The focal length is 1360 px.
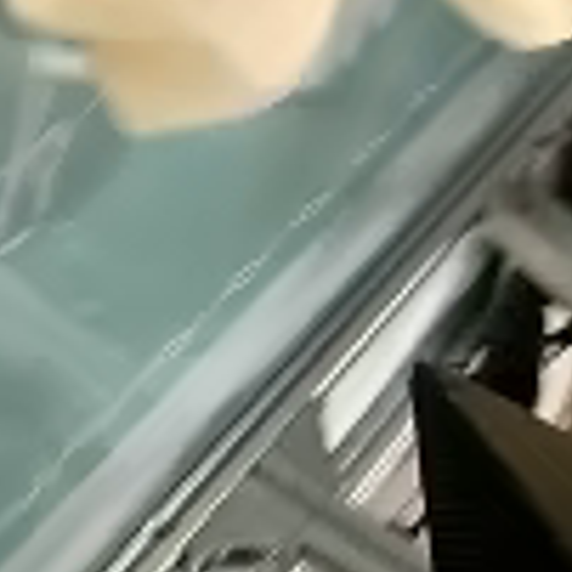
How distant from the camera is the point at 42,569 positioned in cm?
38.3

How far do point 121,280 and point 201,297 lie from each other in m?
0.051

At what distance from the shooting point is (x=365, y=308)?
19.65 inches

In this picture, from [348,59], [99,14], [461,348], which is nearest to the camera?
[99,14]

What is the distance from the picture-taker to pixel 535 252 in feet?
1.796

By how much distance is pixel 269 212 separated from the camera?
0.400 metres

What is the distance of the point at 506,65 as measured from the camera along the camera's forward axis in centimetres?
52.7

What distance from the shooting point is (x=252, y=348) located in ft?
1.446

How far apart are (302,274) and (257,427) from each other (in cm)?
5.5

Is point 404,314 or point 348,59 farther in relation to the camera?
point 404,314

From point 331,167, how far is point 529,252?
0.499 ft

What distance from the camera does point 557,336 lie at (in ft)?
2.107

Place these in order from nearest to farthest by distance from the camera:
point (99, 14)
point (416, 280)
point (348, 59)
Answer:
1. point (99, 14)
2. point (348, 59)
3. point (416, 280)

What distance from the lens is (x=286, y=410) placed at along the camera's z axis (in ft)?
1.530

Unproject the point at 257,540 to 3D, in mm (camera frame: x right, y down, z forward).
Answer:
(-9, 82, 444)

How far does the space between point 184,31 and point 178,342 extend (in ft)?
0.465

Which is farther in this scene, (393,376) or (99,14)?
(393,376)

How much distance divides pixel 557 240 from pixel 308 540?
17.1 cm

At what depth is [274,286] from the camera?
43.2cm

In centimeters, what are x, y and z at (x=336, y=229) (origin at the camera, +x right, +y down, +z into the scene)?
(1.7, -1.9, 45.7)

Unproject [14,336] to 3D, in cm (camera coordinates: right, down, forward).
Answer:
(-6.2, 1.2, 30.8)

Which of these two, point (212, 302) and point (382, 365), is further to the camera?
point (382, 365)

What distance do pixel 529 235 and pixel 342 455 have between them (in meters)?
0.118
